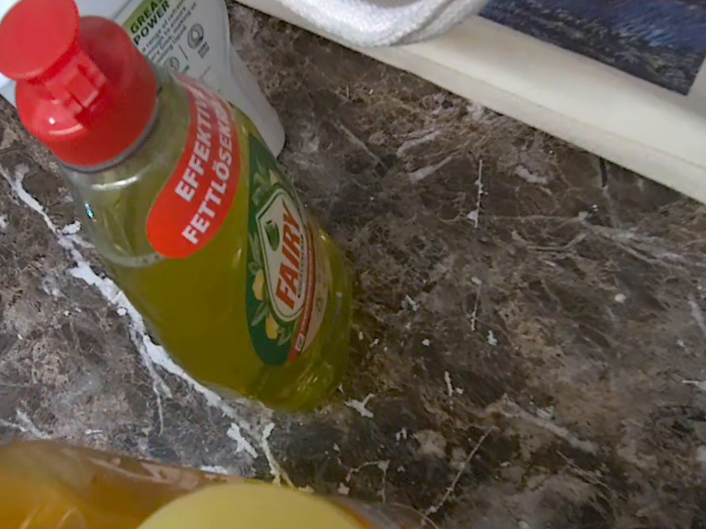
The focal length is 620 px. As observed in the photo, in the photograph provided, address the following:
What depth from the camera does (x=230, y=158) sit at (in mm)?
163

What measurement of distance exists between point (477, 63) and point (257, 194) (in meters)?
0.168

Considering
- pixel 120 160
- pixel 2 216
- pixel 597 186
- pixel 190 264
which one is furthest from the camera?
pixel 2 216

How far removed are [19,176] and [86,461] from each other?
0.303 meters

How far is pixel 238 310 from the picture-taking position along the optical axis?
0.621 feet

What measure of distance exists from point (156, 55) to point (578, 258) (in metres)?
0.202

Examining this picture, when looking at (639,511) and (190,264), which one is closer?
(190,264)

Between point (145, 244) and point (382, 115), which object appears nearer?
point (145, 244)

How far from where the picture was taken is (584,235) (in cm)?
30.1

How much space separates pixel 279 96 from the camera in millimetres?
360

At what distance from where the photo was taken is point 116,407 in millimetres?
312

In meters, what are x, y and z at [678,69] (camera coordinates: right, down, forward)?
(0.111, -0.062, 0.235)

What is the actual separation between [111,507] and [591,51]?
0.230 metres

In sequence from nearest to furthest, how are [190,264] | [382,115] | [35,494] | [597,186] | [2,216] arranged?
[35,494] < [190,264] < [597,186] < [382,115] < [2,216]

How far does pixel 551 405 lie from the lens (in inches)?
10.94

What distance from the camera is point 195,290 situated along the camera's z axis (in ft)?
0.557

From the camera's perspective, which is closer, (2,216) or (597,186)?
(597,186)

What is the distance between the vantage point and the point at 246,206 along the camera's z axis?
17.4 centimetres

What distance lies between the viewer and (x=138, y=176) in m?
0.143

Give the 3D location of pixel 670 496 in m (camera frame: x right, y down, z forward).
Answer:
(0.125, 0.088, 0.258)

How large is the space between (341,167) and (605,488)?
0.189 m

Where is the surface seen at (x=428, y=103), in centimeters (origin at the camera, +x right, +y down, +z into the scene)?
(3.7, -7.8, 34.1)

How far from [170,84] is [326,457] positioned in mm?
187
